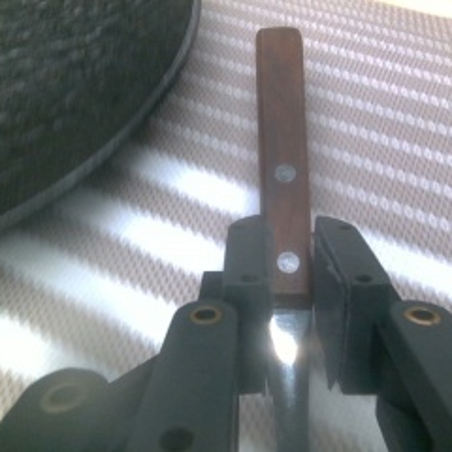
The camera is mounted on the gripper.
(1) Give your best guess for how wide the wooden handle at (277, 42) is.
Solution: 11 millimeters
(2) What distance separates the wooden handle at (277, 42) from the camera?
Solution: 106 millimeters
